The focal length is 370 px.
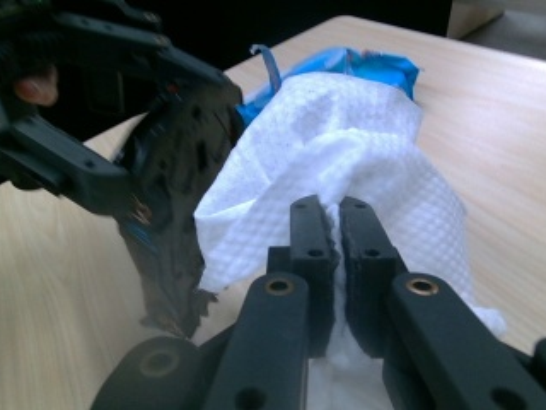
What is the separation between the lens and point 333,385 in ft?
0.294

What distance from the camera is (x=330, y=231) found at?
95 millimetres

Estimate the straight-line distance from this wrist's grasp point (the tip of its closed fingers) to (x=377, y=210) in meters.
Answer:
0.020

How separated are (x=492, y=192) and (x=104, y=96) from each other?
28.6 cm

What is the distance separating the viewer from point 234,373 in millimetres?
51

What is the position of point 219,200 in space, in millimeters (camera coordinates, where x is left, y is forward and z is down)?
(19, 137, -2)

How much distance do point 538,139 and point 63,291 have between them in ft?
1.422

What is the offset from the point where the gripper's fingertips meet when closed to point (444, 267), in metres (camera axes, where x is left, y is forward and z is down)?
(-0.040, 0.004, 0.012)

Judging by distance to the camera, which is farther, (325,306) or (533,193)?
(533,193)

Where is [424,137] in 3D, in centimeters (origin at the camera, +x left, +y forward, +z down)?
(-14.7, 35.1, -6.5)

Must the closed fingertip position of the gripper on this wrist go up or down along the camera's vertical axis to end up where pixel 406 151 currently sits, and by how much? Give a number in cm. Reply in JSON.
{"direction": "up", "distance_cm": 2.6}

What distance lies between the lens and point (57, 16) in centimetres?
16.7

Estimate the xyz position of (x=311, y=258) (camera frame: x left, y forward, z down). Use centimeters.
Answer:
(-0.8, 7.6, 1.1)

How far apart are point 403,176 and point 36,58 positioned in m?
0.159

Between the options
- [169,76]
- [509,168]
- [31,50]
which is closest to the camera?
[31,50]

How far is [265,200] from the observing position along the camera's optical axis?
10.8 cm

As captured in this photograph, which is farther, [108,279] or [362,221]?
[108,279]

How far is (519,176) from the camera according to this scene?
28.8cm

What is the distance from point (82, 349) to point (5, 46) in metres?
0.214

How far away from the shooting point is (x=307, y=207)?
0.098 m

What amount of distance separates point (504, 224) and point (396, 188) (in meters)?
0.195

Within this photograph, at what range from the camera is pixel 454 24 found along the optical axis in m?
1.624

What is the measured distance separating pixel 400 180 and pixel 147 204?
10.9cm

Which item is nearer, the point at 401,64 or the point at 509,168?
the point at 509,168

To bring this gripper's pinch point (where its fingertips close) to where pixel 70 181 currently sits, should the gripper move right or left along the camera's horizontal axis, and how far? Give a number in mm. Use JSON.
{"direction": "left", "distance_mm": 93}

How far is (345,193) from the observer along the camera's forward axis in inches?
4.28

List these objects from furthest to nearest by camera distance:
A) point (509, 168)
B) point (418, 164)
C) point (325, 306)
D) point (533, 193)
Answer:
point (509, 168) > point (533, 193) > point (418, 164) > point (325, 306)
